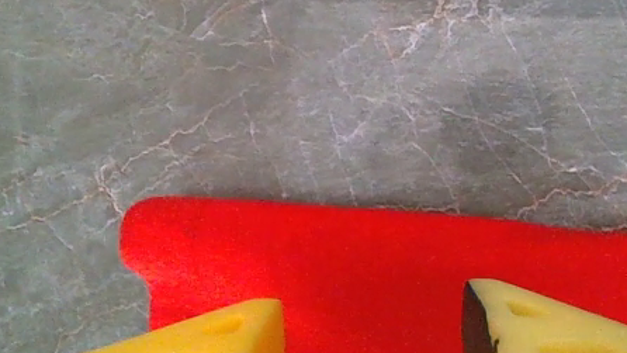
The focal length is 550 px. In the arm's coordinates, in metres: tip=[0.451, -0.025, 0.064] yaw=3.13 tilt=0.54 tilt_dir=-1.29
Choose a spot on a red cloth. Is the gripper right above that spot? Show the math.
Red cloth: at (369, 280)
Going straight down, the gripper lands at: (403, 257)
Offset right in the image ≈ -0.009 m
Offset up in the image ≈ -0.005 m
Image right, in the arm's axes = (cos(yaw), sin(yaw)) = (cos(3.13), sin(3.13)) = (-1.000, 0.012)
Image up, in the arm's axes = (-sin(yaw), cos(yaw)) = (-0.012, -1.000)
Move = offset right × image right + offset up × image up = -0.009 × (-1.000, 0.012) + (-0.005) × (-0.012, -1.000) = (0.009, 0.005) m
New position = tip + move = (0.451, -0.025) + (0.009, 0.005) = (0.460, -0.020) m
Distance to move = √(0.009² + 0.005²) = 0.010 m
Lined up (within 0.02 m)? 0.010 < 0.02, so yes
